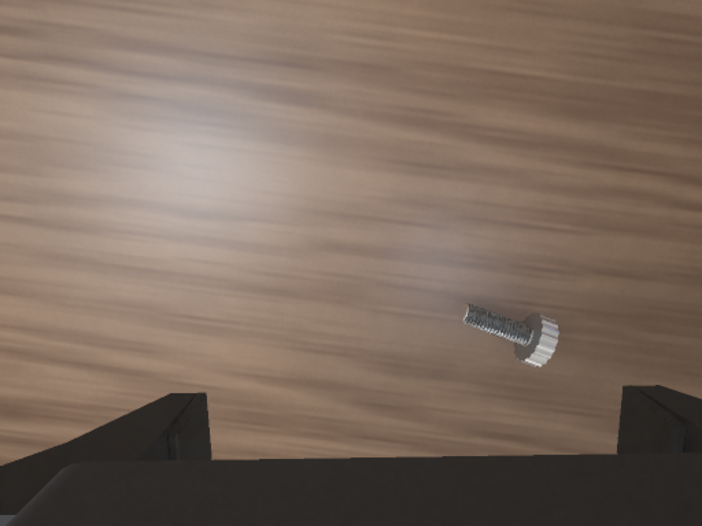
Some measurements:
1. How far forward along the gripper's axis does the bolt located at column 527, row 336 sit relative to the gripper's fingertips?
The bolt located at column 527, row 336: 0.061 metres.
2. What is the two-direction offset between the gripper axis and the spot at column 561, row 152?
Move 0.060 metres right and 0.065 metres up to align with the spot at column 561, row 152.
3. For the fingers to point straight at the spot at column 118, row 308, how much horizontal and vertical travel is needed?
Move the gripper 0.107 metres left and 0.005 metres up.
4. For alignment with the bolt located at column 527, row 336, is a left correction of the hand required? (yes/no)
No.
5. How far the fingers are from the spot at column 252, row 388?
The fingertips are 0.098 metres from the spot at column 252, row 388.
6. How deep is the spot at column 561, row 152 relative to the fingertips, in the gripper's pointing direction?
Something like 0.070 metres.
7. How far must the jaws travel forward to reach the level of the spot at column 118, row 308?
It's 0.076 metres.
